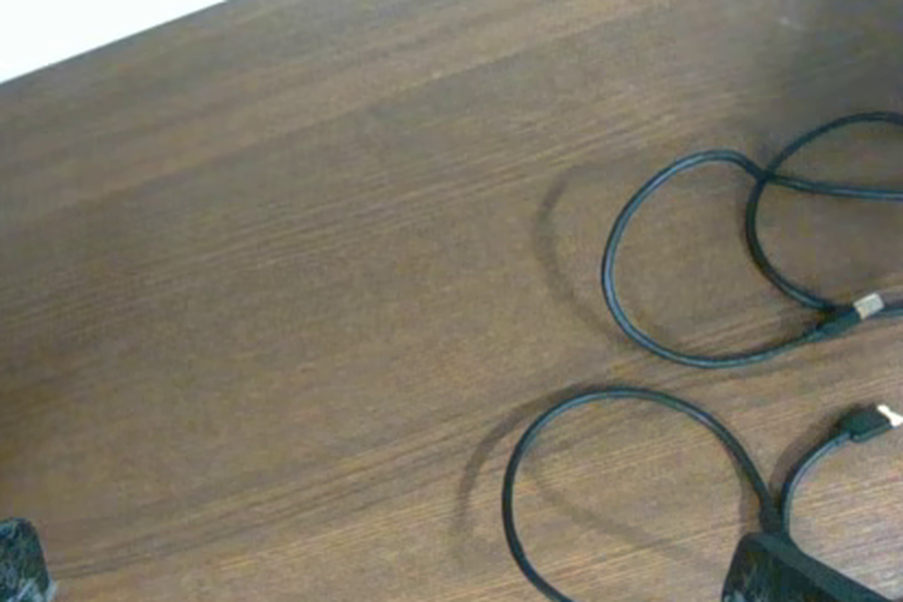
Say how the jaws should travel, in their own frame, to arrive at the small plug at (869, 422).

0.250 metres to the right, 0.142 metres down, 0.240 metres forward

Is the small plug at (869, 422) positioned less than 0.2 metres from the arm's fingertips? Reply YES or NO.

NO

